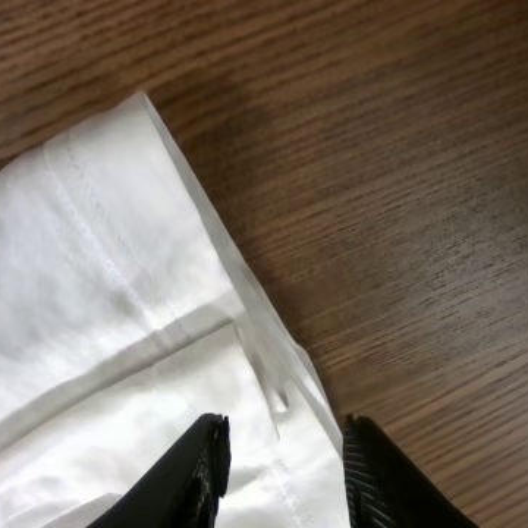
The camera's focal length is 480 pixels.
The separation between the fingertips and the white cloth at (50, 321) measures eight centimetres.
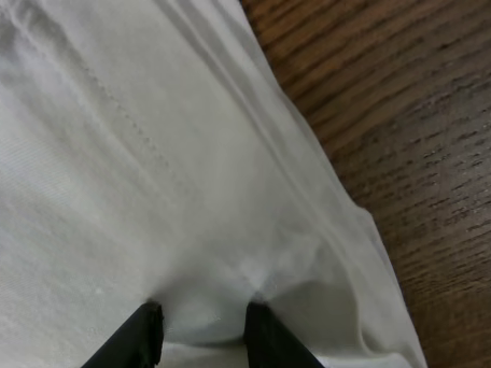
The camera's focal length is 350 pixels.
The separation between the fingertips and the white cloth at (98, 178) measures five centimetres.
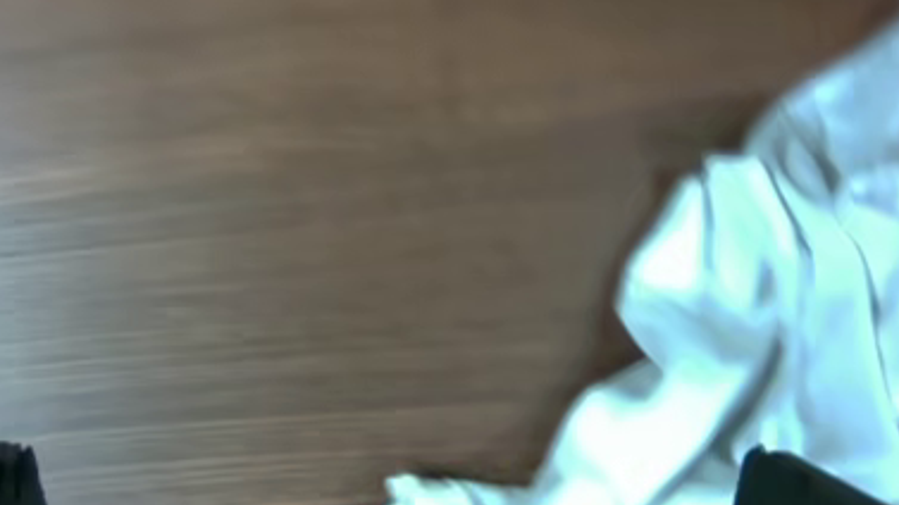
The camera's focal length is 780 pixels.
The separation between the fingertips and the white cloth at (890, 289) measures twenty-three centimetres.
